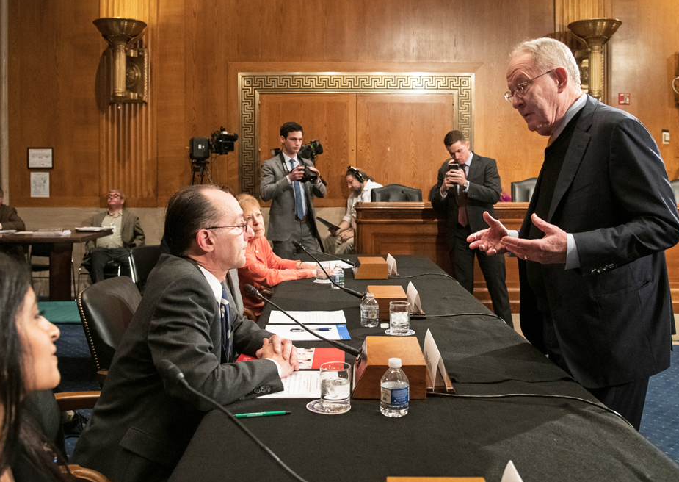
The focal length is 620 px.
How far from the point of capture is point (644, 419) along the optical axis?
3.03 metres

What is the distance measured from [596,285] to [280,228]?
398 centimetres

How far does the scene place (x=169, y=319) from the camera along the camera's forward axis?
1.50 metres

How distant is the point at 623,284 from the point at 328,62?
6.02 meters

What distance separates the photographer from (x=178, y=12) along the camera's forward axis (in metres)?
7.24

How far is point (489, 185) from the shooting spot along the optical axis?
5.15 meters

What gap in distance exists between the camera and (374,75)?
287 inches

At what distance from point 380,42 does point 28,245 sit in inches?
173

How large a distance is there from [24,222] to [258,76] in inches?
126

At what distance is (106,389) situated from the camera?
157 cm

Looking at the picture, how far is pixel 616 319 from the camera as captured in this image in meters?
1.76

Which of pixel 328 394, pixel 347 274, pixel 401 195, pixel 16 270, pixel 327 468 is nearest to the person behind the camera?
pixel 16 270

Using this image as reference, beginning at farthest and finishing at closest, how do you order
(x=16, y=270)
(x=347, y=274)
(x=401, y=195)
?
(x=401, y=195)
(x=347, y=274)
(x=16, y=270)

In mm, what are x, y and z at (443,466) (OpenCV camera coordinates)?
(184, 401, 1109)

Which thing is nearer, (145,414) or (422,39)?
(145,414)

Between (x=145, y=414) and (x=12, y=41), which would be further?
(x=12, y=41)

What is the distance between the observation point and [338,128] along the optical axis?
23.9 ft

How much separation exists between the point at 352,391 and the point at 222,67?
21.0ft

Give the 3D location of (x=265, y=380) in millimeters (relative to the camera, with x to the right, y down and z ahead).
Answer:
(-181, 340, 1527)

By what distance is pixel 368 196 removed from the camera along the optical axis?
676cm

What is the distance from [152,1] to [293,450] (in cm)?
712

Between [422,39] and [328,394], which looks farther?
[422,39]

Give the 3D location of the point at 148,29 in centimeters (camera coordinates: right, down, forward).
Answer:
(-221, -245, 723)
